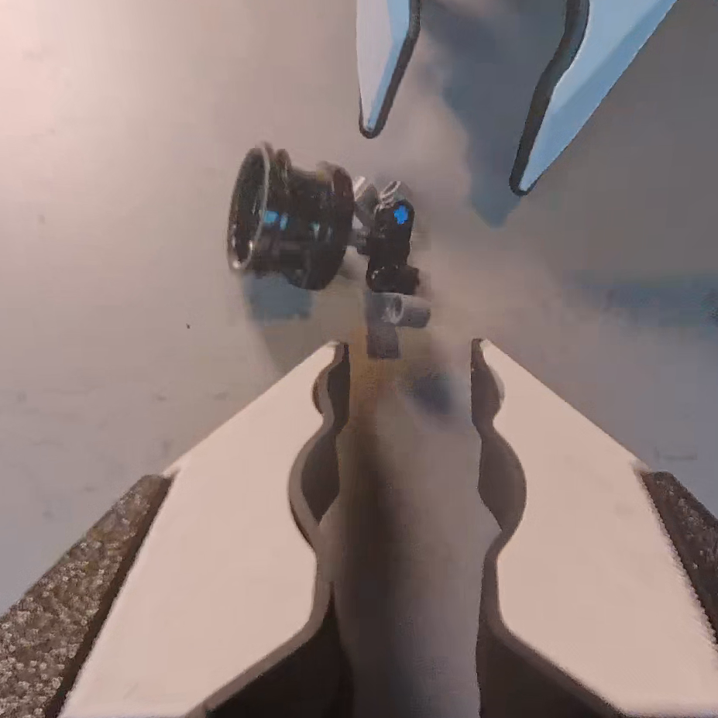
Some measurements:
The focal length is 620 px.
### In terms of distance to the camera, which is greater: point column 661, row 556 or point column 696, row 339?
point column 696, row 339

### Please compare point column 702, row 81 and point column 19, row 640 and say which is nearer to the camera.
point column 19, row 640

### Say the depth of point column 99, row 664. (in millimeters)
about 68 mm

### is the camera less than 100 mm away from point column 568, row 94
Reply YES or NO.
NO

